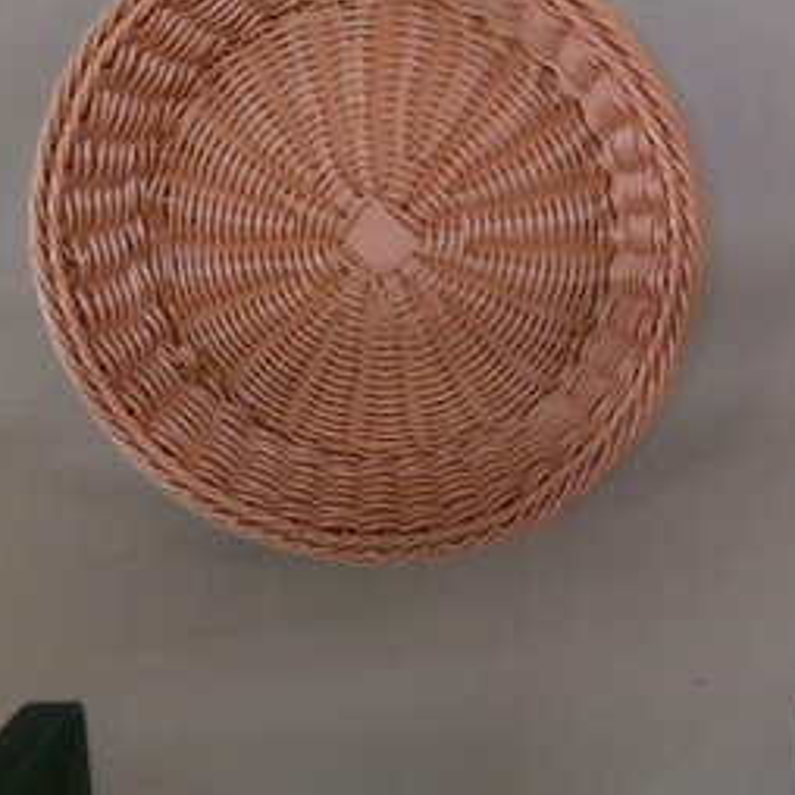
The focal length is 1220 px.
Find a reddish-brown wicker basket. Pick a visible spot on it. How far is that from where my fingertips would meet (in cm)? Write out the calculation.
Where the fingertips would meet: at (456, 724), depth ≈ 16.3 cm
Reddish-brown wicker basket: at (367, 192), depth ≈ 56.6 cm
Ahead = object depth - fingertip depth = 56.6 - 16.3 = 40.3 cm
Right of the fingertips ≈ -7.1 cm
Down from the fingertips ≈ -11.9 cm
Straight-line distance = √(ahead² + right² + down²) = √(40.3² + (-7.1)² + (-11.9)²) = 42.6 cm
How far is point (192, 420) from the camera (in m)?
0.574
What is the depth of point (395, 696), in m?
0.643
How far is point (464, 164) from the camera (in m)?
0.562
